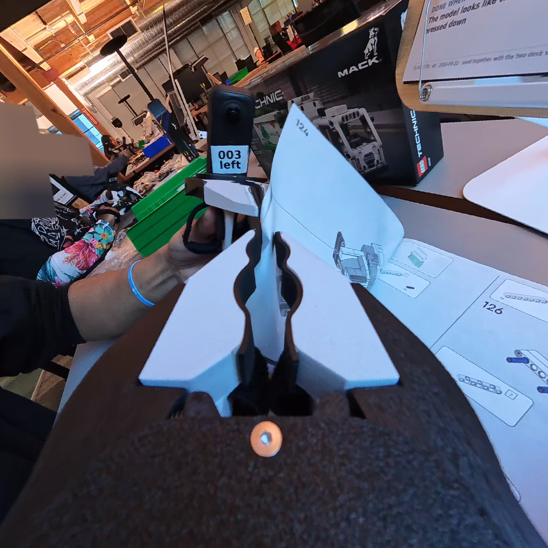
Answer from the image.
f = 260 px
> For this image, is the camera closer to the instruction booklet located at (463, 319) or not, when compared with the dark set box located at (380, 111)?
yes
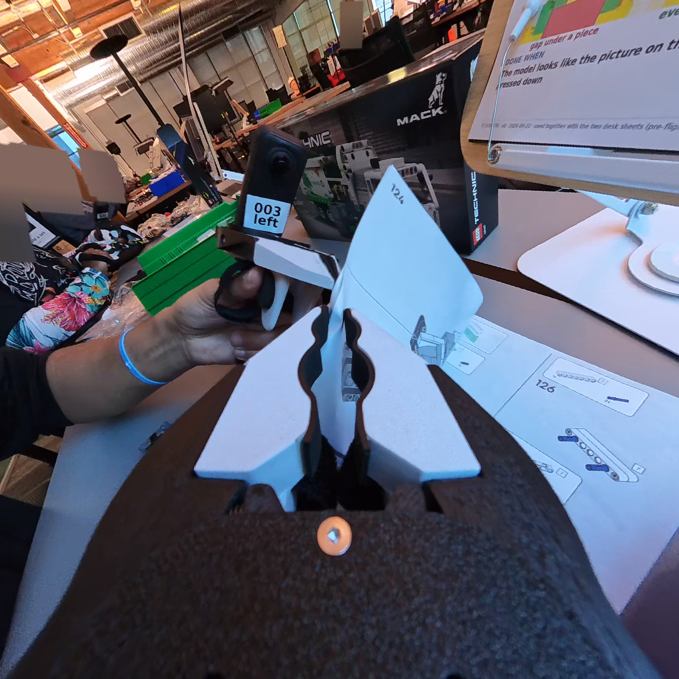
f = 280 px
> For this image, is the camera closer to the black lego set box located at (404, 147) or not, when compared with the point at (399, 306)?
no
